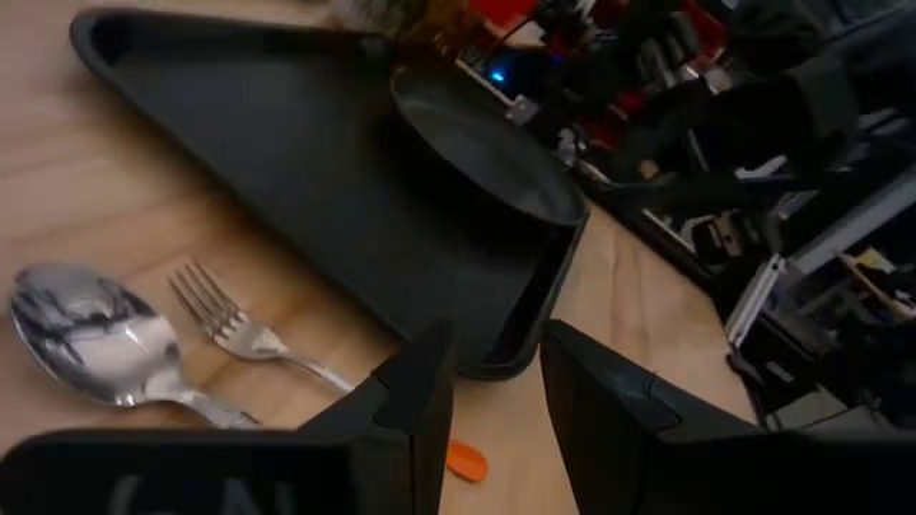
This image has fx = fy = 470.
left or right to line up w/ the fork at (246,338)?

Easy: left.

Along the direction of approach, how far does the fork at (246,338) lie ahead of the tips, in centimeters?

I'd say 10.4 centimeters.

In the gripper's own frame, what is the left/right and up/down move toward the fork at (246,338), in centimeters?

Move 11.6 centimeters left and 5.8 centimeters down.

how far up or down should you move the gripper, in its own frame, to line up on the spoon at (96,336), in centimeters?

The gripper should go 3.3 centimeters down.

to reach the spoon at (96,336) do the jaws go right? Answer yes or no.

no

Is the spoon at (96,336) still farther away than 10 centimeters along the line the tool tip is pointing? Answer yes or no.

no

